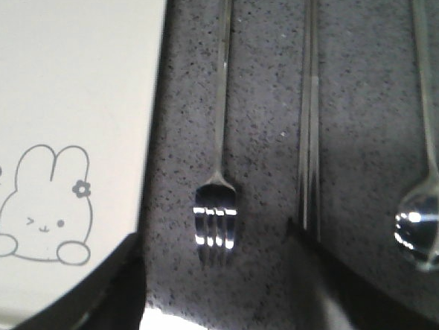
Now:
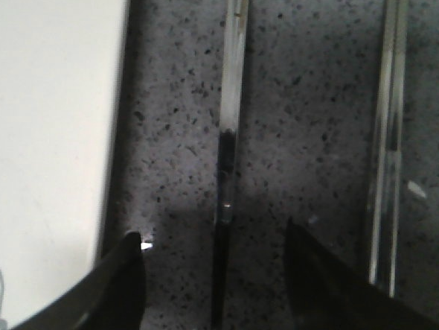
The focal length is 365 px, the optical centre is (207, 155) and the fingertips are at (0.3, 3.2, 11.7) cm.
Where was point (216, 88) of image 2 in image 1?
[214, 51]
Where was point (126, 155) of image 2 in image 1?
[163, 88]
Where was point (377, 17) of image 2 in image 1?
[302, 12]
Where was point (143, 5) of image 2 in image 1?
[173, 10]
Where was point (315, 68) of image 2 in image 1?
[270, 38]
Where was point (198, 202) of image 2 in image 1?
[205, 113]
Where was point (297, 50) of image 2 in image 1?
[259, 29]
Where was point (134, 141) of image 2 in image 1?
[168, 81]
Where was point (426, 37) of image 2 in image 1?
[330, 20]
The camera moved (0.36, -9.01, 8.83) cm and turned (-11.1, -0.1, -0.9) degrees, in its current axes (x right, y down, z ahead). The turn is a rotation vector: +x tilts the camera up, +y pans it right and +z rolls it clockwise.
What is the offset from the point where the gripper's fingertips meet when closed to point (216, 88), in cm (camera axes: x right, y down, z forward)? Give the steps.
Match in image 1: (214, 51)
Lens distortion: small
Corrected for the turn = (214, 51) rotated by (11.1, 0.1, 0.9) degrees = (218, -31)
Shift in y = -31 - 88 = -119 px
Pixels from centre = -31 - 155 = -186 px
Depth = (focal length · move down - pixels from centre · move ahead) / shift = (365 · (-9.01) - (-186) · 8.83) / (-119) = (-3288.65 - (-1642.38)) / (-119) = -1646.27 / (-119) = 13.8 cm
Right of the camera = (x - centre x) · depth / focal length = (216 - 207) · 13.8 / 365 = 0.3 cm
Down from the camera = (y - centre y) · depth / focal length = (88 - 155) · 13.8 / 365 = -2.5 cm
Offset = (right, down, depth) - fingertips = (0.3, -2.5, 13.8) - (0.3, 3.2, 11.7) = (0.0, -5.7, 2.1) cm
Would the fingertips close on that exact spot? no
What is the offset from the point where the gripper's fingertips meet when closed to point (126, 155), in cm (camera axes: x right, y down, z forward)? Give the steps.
Match in image 1: (163, 88)
Lens distortion: small
Corrected for the turn = (163, 88) rotated by (11.1, 0.1, 0.9) degrees = (163, 10)
Shift in y = 10 - 155 = -145 px
Pixels from centre = 10 - 155 = -145 px
Depth = (focal length · move down - pixels from centre · move ahead) / shift = (365 · (-9.01) - (-145) · 8.83) / (-145) = (-3288.65 - (-1280.35)) / (-145) = -2008.3 / (-145) = 13.9 cm
Right of the camera = (x - centre x) · depth / focal length = (126 - 207) · 13.9 / 365 = -3.1 cm
Down from the camera = (y - centre y) · depth / focal length = (155 - 155) · 13.9 / 365 = 0.0 cm
Offset = (right, down, depth) - fingertips = (-3.1, 0.0, 13.9) - (0.3, 3.2, 11.7) = (-3.4, -3.2, 2.2) cm
Would the fingertips close on that exact spot? no
